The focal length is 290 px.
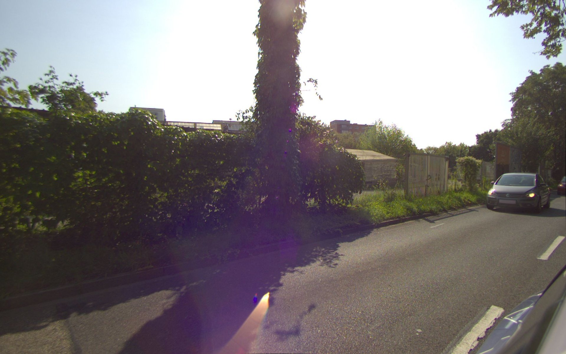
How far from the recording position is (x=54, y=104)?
424 cm

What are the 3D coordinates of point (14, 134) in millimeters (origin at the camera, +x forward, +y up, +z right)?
(4004, 508, -3623)

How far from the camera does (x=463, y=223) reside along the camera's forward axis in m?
8.81

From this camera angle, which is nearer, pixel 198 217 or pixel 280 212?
pixel 198 217

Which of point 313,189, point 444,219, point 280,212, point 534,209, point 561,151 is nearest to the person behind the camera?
point 280,212

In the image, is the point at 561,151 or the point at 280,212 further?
the point at 561,151

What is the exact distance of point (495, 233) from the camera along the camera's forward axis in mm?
7332

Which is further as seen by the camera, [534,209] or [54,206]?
[534,209]

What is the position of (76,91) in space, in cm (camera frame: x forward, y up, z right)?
(441, 119, -306)

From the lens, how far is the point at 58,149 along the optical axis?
4475 mm

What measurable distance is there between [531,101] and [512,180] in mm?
33278

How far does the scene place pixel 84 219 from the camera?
4575mm

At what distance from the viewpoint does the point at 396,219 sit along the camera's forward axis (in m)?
8.98

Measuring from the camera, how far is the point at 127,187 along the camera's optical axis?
5.10 metres

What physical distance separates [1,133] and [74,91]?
1.04 meters

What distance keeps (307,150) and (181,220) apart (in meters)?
3.88

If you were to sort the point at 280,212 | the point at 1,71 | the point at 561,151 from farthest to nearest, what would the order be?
1. the point at 561,151
2. the point at 280,212
3. the point at 1,71

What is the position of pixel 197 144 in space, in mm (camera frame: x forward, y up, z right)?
(5853, 552, -1642)

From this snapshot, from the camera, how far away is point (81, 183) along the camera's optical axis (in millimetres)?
4706

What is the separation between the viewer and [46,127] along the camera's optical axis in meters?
4.24

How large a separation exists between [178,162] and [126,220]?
144 centimetres

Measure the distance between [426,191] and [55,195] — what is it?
13.2 metres

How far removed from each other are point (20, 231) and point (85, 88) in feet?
7.27
